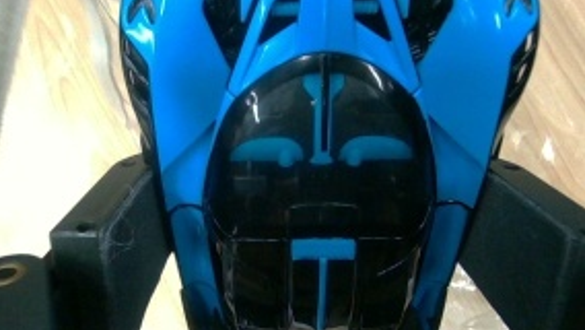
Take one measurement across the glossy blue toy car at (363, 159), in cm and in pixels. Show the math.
True size ≈ 6.3 cm
Edge pixels: (151, 159), (489, 159)
Apparent size = 489 - 151 = 338 px
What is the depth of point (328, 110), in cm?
7.6
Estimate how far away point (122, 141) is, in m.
0.294
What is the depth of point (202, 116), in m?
0.080
